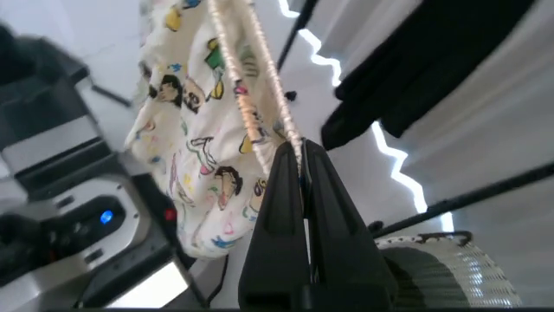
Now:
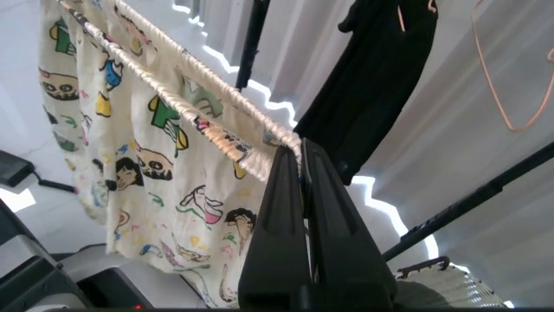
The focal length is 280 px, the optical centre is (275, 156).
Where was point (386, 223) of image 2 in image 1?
[408, 198]
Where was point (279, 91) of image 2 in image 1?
[329, 45]
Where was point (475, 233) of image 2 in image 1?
[496, 228]
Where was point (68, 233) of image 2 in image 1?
[113, 137]
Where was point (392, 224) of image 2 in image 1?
[413, 200]
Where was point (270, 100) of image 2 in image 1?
[318, 53]
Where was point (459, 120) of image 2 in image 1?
[517, 108]
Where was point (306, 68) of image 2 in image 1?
[365, 25]
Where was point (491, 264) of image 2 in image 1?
[503, 261]
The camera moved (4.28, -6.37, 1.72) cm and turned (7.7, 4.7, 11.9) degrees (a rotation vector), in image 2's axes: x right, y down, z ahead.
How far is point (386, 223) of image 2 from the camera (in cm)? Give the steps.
Same point in image 1: (408, 198)
Lens distortion: small
Without the rotation = (408, 198) rotated by (-7.7, -4.7, -11.9) degrees = (393, 209)
Disparity in y = 209 - 223 = -14 px
Pixels from centre = 209 - 156 = 53 px
Depth = (focal length · move down - pixels from centre · move ahead) / disparity = (280 · (-6.37) - 53 · 1.72) / (-14) = (-1783.6 - 91.16) / (-14) = -1874.76 / (-14) = 133.9 cm
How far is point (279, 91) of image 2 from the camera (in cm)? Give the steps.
Same point in image 1: (329, 45)
Lens distortion: small
Without the rotation = (329, 45) rotated by (-7.7, -4.7, -11.9) degrees = (285, 81)
Disparity in y = 81 - 91 = -10 px
Pixels from centre = 81 - 156 = -75 px
Depth = (focal length · move down - pixels from centre · move ahead) / disparity = (280 · (-6.37) - (-75) · 1.72) / (-10) = (-1783.6 - (-129)) / (-10) = -1654.6 / (-10) = 165.5 cm
